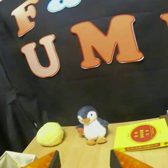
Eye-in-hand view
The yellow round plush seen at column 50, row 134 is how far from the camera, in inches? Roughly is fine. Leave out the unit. 26
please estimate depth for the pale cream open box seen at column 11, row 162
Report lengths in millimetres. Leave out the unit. 445
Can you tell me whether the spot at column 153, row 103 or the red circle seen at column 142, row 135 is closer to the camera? red circle seen at column 142, row 135
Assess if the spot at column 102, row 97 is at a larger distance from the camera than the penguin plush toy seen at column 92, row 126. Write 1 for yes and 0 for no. 1
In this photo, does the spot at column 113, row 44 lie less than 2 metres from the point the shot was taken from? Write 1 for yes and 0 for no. 1
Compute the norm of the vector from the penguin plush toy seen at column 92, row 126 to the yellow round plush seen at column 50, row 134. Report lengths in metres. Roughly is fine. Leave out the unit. 0.24
